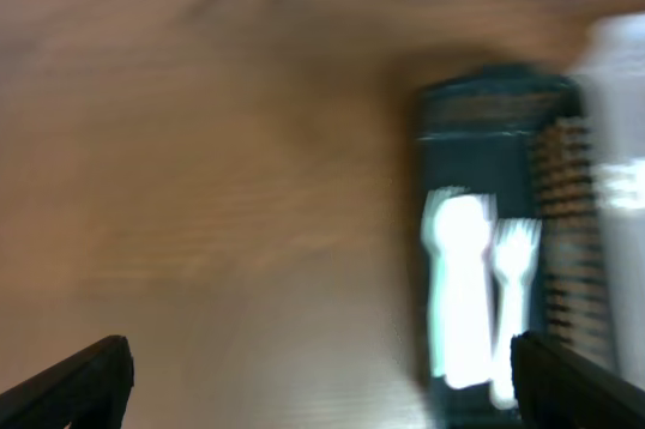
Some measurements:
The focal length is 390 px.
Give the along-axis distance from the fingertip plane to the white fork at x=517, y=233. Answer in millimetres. The white fork at x=517, y=233: 232 millimetres.
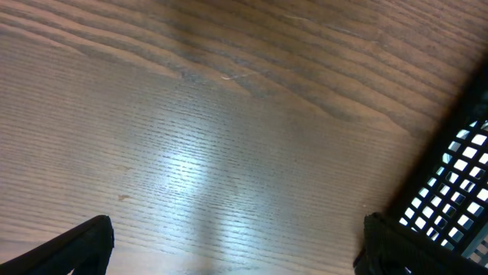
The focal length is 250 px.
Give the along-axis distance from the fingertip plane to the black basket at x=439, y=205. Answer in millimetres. The black basket at x=439, y=205: 97 millimetres.
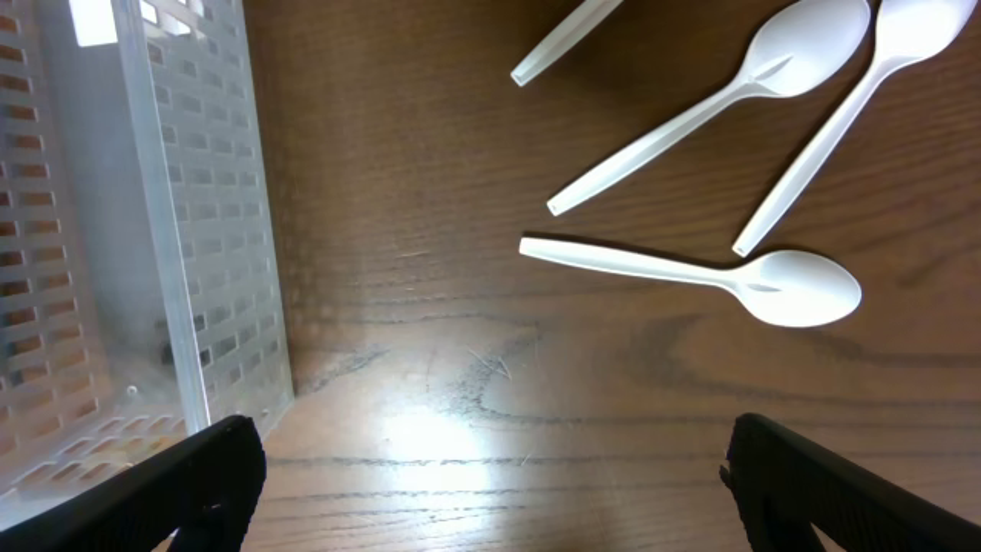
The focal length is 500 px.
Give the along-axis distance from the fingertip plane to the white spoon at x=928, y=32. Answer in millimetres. The white spoon at x=928, y=32: 173 millimetres.
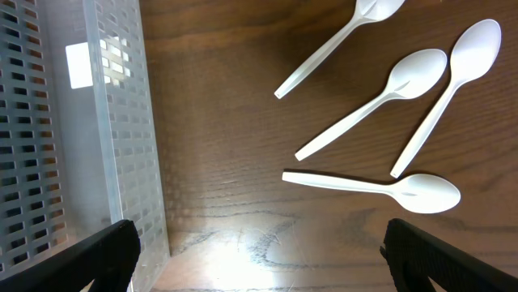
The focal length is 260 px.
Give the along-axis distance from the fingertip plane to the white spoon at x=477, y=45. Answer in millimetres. The white spoon at x=477, y=45: 182 millimetres.
